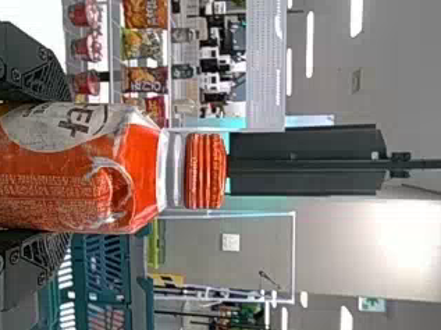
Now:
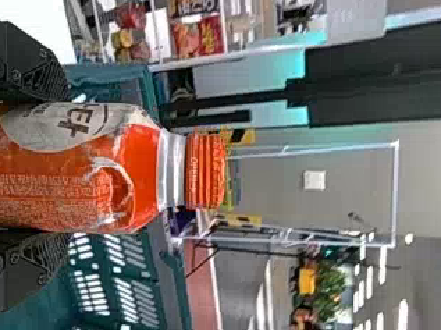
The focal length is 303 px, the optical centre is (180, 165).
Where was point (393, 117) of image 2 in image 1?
[291, 192]
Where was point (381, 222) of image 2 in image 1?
[284, 280]
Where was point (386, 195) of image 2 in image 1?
[286, 257]
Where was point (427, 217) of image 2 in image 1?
[317, 277]
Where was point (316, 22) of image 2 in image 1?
[230, 107]
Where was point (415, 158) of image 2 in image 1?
[306, 226]
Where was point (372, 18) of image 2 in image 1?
[275, 116]
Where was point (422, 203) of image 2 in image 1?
[312, 265]
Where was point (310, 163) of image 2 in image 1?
[228, 227]
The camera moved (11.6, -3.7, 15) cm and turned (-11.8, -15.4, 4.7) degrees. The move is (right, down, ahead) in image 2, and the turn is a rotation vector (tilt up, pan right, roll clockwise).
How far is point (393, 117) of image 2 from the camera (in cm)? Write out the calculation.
Same point in image 1: (291, 192)
Lens distortion: small
Without the rotation = (291, 192) rotated by (11.8, 15.4, -4.7) degrees = (397, 114)
Shift in x = 397 - 393 = 4 px, too small to triangulate
Estimated depth ~ 114.2 cm
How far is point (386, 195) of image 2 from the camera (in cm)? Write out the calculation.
Same point in image 1: (286, 257)
Lens distortion: small
Without the rotation = (286, 257) rotated by (11.8, 15.4, -4.7) degrees = (389, 187)
Shift in y = 187 - 195 = -8 px, too small to triangulate
Estimated depth ~ 179.3 cm
